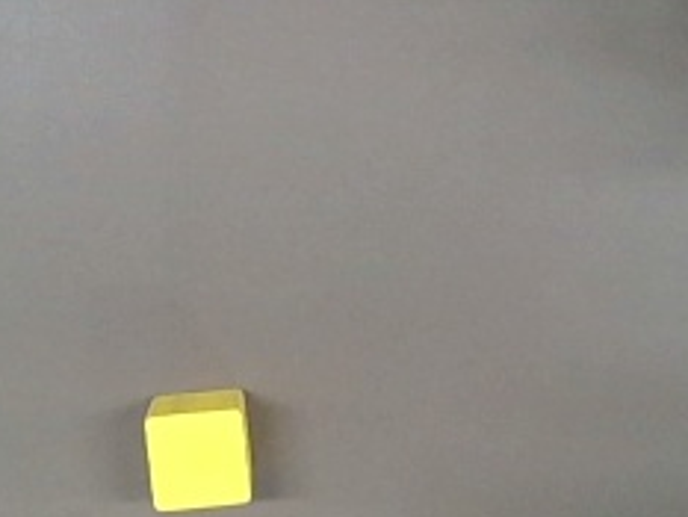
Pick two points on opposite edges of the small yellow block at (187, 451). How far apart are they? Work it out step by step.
True span ≈ 5.1 cm
Edges: (150, 455), (250, 446)
Span in pixels = √((250 − 150)² + (455 − 446)²) = 100 px
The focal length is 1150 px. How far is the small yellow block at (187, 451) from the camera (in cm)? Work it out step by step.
Depth = focal length × true span / span in pixels = 1150 × 5.1 / 100 = 58.6 cm
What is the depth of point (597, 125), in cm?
60.8
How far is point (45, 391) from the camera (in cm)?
62.8
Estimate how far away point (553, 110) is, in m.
0.608
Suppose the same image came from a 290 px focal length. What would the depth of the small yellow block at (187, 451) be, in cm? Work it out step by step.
Depth = focal length × true span / span in pixels = 290 × 5.1 / 100 = 14.8 cm
